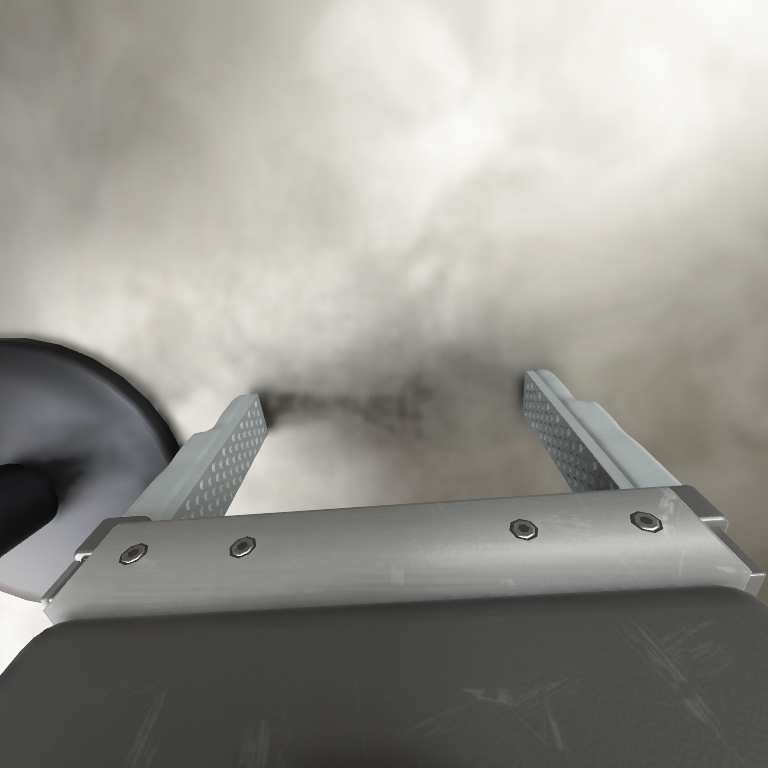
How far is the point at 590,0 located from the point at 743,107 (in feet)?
0.210

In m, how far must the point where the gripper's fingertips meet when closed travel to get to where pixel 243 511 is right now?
0.090

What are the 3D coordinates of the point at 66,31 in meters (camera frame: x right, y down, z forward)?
(-0.109, -0.121, 0.132)

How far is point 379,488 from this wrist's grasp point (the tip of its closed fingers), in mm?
43

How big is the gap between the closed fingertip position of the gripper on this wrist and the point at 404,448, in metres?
0.023

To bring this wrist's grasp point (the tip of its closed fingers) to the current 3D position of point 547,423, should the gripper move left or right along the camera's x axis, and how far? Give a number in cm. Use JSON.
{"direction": "right", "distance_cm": 5.5}

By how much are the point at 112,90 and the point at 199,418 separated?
12.5 cm

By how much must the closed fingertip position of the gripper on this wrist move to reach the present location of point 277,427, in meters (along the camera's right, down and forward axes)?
(-0.050, 0.011, 0.007)

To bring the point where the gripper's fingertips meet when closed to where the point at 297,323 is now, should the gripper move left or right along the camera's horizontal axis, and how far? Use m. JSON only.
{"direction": "left", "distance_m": 0.039}

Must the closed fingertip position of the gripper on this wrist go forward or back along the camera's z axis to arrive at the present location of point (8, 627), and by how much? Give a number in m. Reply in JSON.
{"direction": "forward", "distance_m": 0.045}

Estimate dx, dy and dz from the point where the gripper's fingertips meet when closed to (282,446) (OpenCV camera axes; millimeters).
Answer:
(-49, 20, 9)

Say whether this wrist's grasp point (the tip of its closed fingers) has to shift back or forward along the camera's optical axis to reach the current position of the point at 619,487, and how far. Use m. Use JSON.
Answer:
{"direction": "back", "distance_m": 0.072}

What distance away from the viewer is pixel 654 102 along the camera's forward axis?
132mm

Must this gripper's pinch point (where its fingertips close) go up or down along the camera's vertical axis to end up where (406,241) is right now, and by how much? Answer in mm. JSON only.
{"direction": "up", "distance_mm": 63}

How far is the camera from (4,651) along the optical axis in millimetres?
213

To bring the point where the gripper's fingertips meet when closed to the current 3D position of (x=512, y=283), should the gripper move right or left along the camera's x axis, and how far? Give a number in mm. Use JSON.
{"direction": "right", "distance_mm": 47}

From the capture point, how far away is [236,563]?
6.7cm

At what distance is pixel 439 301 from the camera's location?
153 millimetres

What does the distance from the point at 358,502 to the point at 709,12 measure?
21.9 cm

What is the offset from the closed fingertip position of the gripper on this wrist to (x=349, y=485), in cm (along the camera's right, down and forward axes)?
(-1.9, 3.9, 1.4)
